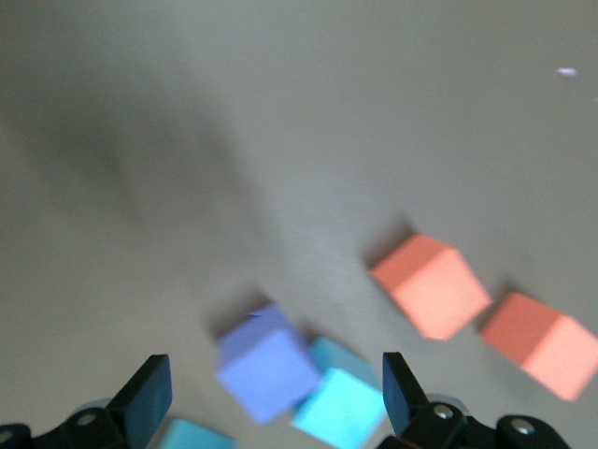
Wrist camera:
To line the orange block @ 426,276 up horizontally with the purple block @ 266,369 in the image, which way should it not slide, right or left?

right

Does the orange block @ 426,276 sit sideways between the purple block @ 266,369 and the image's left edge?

no

